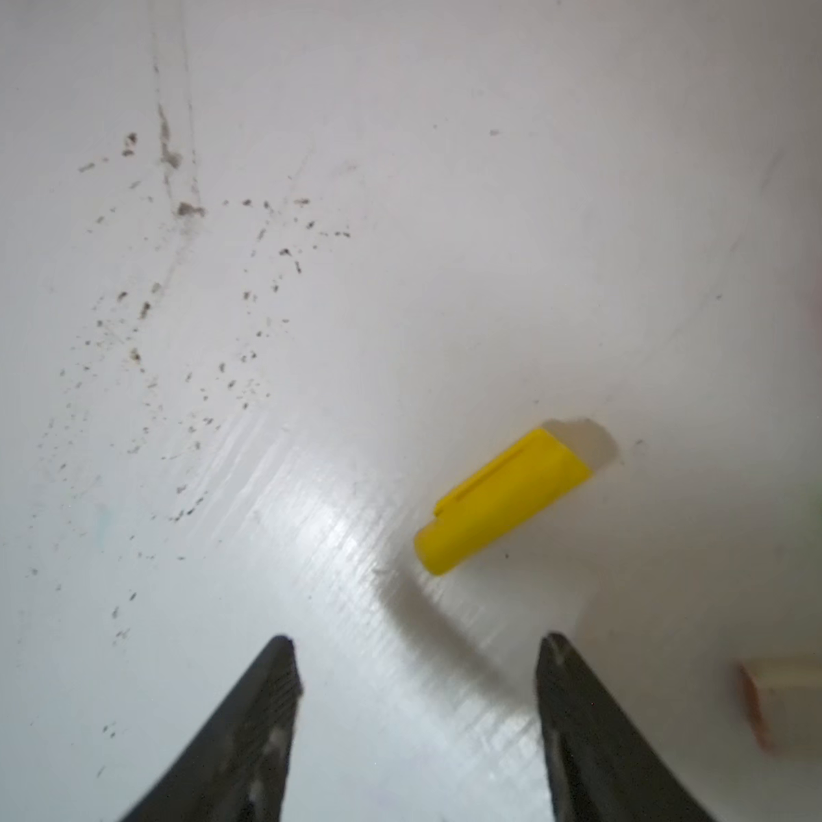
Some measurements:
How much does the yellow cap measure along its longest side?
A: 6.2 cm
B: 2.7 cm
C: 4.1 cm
C
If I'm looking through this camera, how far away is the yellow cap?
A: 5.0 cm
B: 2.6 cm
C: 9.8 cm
C
